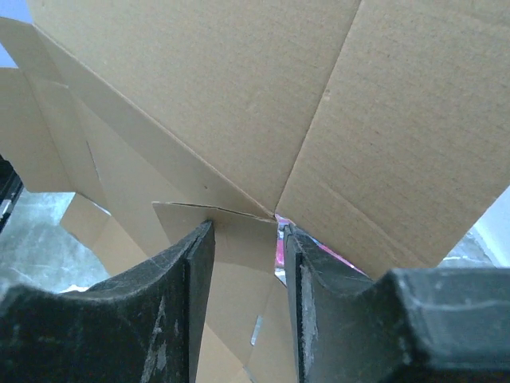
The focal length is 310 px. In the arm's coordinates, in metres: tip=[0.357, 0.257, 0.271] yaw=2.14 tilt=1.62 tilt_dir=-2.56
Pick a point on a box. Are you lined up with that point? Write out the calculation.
Box: at (240, 80)
Where the gripper would land if it went straight down: (254, 224)
Gap right in the picture: about -0.010 m
Gap up in the picture: about 0.024 m
Picture right, in the arm's axes = (cos(yaw), sin(yaw)) = (cos(2.14), sin(2.14)) = (-0.539, 0.842)
Picture up, in the arm's axes = (-sin(yaw), cos(yaw)) = (-0.842, -0.539)
Move = gap right * picture right + gap up * picture up = -0.010 * (-0.539, 0.842) + 0.024 * (-0.842, -0.539) = (-0.015, -0.021) m
Goal = tip + move = (0.357, 0.257) + (-0.015, -0.021) = (0.342, 0.236) m
Distance to move = sqrt((-0.015)^2 + (-0.021)^2) = 0.026 m
Lined up (within 0.02 m)? 0.026 >= 0.02, so no
